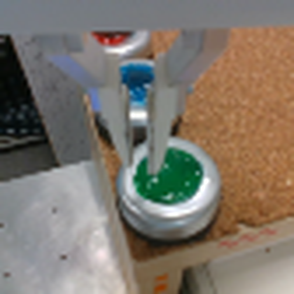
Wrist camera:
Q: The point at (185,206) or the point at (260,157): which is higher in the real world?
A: the point at (185,206)
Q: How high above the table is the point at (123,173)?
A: 3.4 centimetres
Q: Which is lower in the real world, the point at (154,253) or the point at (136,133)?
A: the point at (154,253)
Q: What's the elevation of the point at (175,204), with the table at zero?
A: 3.6 centimetres
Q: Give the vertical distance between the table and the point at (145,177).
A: 3.8 centimetres
